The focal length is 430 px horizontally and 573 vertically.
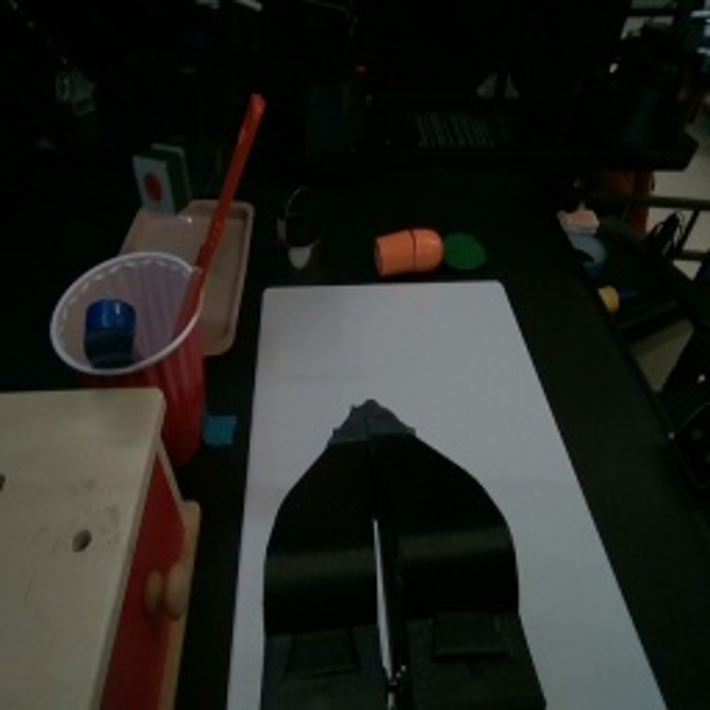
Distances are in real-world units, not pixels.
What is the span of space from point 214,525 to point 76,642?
0.151 metres

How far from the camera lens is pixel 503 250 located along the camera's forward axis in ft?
1.748

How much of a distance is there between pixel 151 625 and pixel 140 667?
0.062 feet

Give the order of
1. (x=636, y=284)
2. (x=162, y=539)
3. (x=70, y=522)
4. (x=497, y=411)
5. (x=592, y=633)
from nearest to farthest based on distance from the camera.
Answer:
1. (x=70, y=522)
2. (x=162, y=539)
3. (x=592, y=633)
4. (x=497, y=411)
5. (x=636, y=284)

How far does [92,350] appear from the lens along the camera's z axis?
0.235 m

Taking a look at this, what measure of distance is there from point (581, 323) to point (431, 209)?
22.2 cm

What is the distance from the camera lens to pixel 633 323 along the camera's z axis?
706 mm

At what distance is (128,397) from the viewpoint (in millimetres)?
246

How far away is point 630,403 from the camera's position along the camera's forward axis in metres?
0.404

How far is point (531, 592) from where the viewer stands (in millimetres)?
306

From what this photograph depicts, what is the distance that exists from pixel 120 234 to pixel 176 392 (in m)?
0.322

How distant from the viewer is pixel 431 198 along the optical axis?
0.596m

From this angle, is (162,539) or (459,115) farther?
(459,115)

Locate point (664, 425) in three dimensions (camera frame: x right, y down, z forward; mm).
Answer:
(285, 44, 390)

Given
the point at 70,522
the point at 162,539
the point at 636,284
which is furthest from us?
the point at 636,284

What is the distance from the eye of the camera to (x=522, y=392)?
0.407 m

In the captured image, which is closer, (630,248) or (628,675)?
(628,675)

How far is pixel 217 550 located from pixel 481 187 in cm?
50.8

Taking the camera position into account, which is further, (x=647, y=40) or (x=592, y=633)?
(x=647, y=40)

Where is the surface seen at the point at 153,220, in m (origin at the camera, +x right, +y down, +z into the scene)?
(-0.257, -0.136, 0.543)

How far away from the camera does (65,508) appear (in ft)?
0.681

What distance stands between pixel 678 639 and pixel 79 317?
1.472 feet

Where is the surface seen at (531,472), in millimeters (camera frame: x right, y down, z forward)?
(148, 70, 360)
